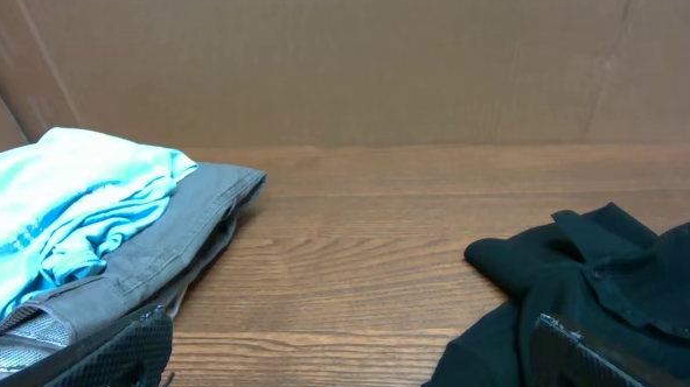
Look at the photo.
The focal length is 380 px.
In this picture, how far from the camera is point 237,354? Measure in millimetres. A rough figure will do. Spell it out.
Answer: Two hundred eighty-five millimetres
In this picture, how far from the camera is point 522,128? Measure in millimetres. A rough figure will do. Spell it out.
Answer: Five hundred ninety-three millimetres
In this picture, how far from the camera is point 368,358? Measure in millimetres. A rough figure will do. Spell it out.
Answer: Two hundred seventy-eight millimetres
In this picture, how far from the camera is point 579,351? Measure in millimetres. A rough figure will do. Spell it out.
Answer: Seventy-four millimetres
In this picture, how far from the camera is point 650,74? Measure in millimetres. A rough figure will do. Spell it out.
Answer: Five hundred forty-three millimetres
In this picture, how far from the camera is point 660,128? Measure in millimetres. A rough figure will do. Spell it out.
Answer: Five hundred eighty-six millimetres
